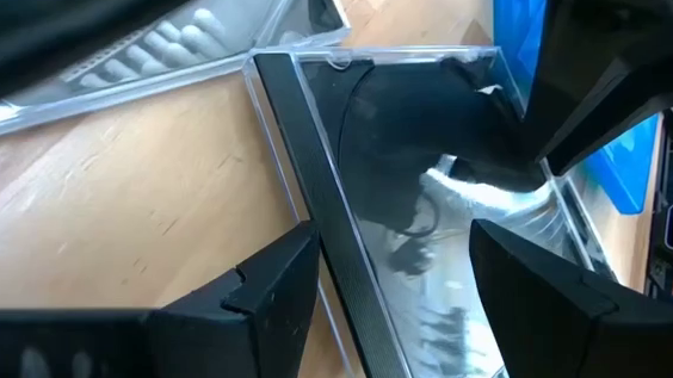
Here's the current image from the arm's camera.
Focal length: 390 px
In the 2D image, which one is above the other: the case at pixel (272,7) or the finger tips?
the case at pixel (272,7)
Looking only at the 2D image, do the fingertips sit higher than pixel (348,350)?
yes
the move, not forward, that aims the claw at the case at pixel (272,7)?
left by 0.046 m, up by 0.065 m
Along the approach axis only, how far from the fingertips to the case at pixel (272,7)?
~0.067 m
